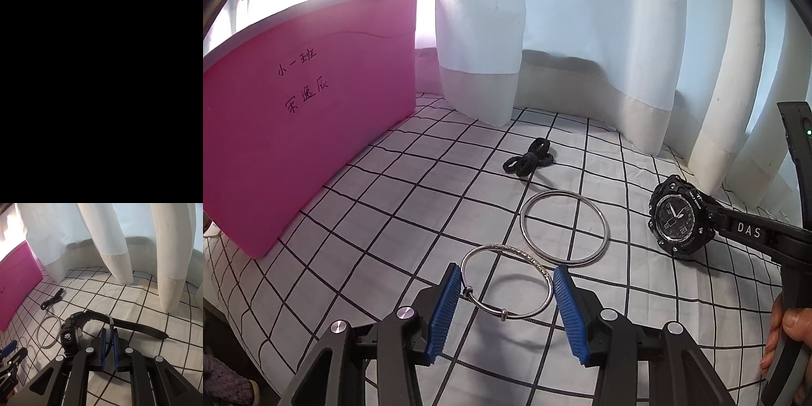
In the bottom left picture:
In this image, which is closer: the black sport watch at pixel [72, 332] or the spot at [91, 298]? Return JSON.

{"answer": "black sport watch at pixel [72, 332]"}

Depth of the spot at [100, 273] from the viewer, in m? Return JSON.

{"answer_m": 0.242}

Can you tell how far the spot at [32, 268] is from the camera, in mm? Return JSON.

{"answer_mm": 275}

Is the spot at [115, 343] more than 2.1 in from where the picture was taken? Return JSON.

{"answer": true}

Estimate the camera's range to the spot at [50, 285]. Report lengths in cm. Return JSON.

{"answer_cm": 28.0}

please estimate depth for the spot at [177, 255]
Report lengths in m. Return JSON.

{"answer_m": 0.065}

